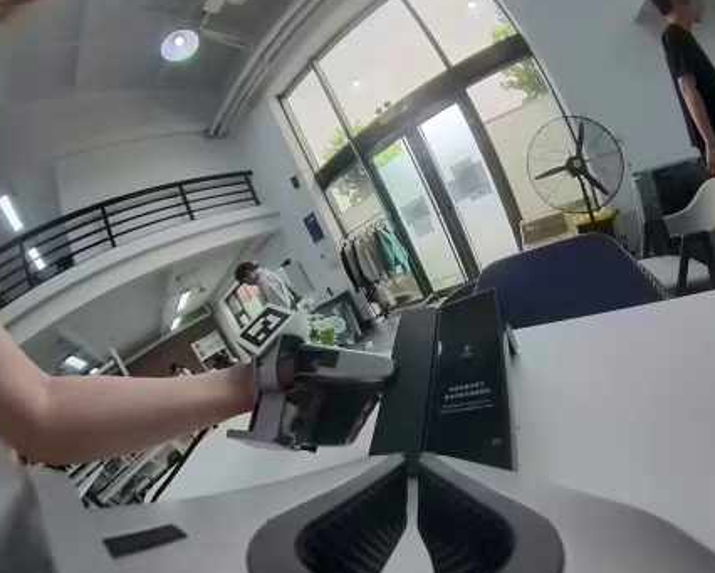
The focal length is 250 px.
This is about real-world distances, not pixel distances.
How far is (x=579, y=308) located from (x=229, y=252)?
5811 mm

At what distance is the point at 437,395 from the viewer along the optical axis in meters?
0.183

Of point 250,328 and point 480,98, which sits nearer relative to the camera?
point 250,328

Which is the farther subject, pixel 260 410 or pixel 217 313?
pixel 217 313

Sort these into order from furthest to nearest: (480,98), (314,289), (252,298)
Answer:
1. (252,298)
2. (314,289)
3. (480,98)

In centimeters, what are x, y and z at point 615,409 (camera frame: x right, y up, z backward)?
(20.6, -9.4, -12.3)

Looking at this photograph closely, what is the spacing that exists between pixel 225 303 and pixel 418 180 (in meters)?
5.586

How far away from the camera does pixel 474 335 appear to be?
0.205m

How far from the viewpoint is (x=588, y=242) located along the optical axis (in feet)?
1.181

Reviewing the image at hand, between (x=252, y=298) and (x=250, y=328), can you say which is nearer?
(x=250, y=328)

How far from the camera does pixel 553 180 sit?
1775 millimetres

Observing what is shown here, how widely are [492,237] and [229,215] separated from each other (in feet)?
13.364

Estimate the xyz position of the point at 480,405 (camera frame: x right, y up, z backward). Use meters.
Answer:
(0.087, -0.085, -0.154)

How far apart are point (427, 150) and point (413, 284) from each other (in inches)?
77.63

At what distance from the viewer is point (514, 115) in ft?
7.767

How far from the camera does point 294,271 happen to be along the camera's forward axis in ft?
16.047

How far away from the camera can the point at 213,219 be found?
4.025 metres

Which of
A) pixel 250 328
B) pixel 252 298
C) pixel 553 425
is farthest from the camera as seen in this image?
pixel 252 298

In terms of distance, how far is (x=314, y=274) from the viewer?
479.5cm

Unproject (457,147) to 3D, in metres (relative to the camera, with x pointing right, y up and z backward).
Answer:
(1.163, 1.794, -2.904)

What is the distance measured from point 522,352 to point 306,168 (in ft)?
15.196

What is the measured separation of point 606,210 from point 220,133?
6.365 m

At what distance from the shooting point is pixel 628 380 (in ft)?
0.447
